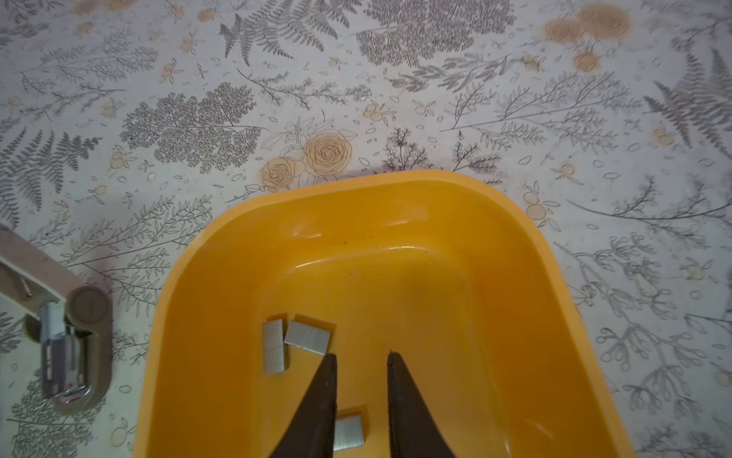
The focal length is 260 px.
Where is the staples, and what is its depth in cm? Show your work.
Pixel: (307, 336)
Endpoints: (286, 331), (328, 344)
Size in pixels = sqrt((328 - 286)**2 + (344 - 331)**2) = 44 px
Actual size ~ 2.6 cm
Depth = focal length * actual size / size in pixels = 260 * 2.6 / 44 = 15.4 cm
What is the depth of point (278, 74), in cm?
24.0
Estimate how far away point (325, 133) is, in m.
0.213
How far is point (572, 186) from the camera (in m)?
0.182
